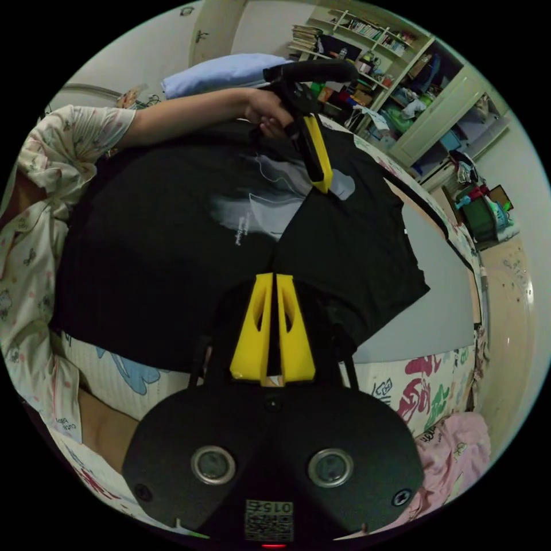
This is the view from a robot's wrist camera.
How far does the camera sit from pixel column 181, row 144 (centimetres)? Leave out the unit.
31.3

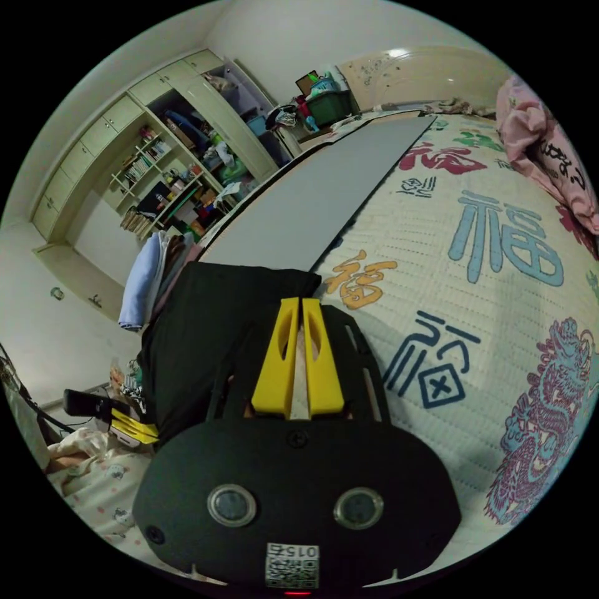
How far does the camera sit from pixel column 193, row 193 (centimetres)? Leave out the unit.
252.3

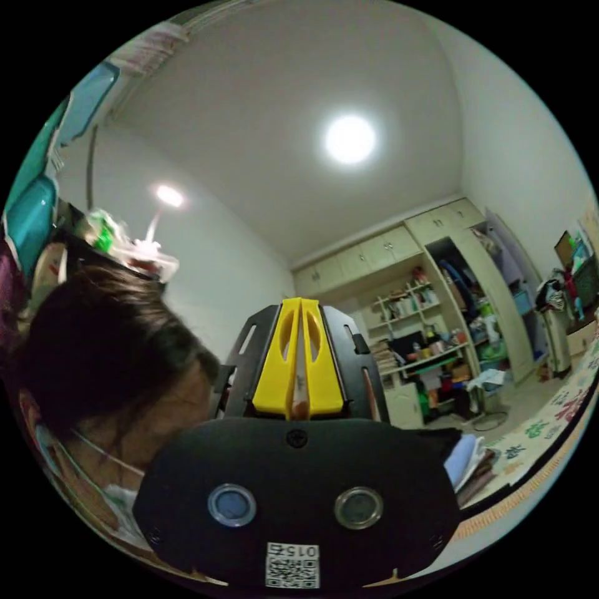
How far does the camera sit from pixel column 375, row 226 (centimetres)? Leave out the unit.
337.2

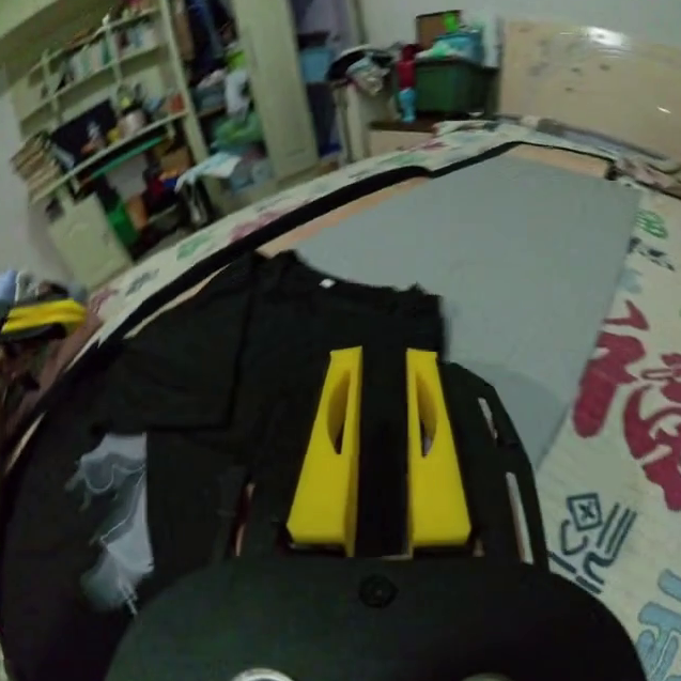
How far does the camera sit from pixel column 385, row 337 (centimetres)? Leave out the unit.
37.0

